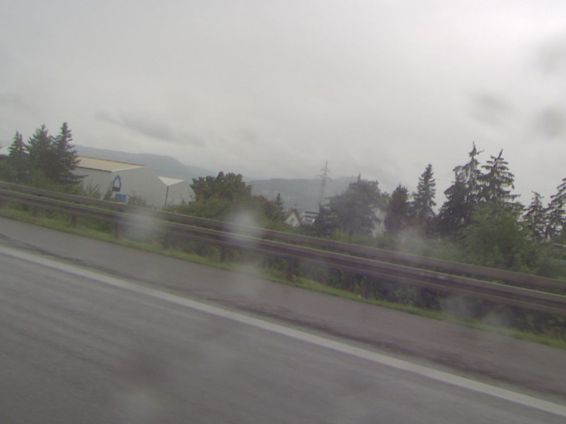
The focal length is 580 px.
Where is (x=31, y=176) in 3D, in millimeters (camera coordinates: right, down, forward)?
(-10742, -1492, 27609)

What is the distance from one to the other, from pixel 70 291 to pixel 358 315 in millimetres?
3896

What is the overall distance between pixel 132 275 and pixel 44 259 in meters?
1.62

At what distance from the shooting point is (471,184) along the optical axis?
67952 mm

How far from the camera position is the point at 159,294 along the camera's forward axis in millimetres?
8611

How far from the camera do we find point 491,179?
213 feet

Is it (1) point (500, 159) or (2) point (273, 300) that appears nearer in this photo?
(2) point (273, 300)

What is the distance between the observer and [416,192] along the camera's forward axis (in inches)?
2590

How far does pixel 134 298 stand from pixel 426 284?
15.6ft

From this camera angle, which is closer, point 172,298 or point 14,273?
point 172,298

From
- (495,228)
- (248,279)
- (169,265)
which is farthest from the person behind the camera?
(495,228)

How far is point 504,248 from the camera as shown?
1431 centimetres

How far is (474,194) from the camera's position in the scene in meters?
65.7

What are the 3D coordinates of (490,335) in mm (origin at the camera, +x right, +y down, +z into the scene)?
(3042, 1764, 8139)

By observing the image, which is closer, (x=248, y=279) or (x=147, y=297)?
(x=147, y=297)

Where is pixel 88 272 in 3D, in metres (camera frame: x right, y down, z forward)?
(-3.02, 0.93, 9.88)

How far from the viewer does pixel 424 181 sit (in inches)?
2599

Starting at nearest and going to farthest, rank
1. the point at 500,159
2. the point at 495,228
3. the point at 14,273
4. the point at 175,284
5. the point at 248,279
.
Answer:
the point at 14,273, the point at 175,284, the point at 248,279, the point at 495,228, the point at 500,159

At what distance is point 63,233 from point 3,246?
4.23 meters

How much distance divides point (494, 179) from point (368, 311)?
58.5 meters

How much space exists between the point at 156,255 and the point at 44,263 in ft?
11.0

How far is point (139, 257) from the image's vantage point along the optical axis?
12.9m

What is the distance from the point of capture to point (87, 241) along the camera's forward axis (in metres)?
14.7
